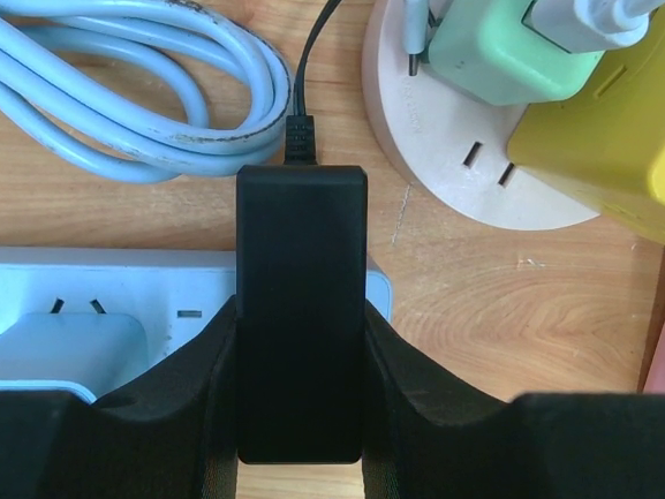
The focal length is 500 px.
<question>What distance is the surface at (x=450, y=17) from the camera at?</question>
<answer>11.9 cm</answer>
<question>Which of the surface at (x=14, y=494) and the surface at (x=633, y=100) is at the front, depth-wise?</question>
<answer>the surface at (x=14, y=494)</answer>
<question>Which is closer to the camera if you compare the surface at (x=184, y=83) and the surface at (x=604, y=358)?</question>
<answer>the surface at (x=184, y=83)</answer>
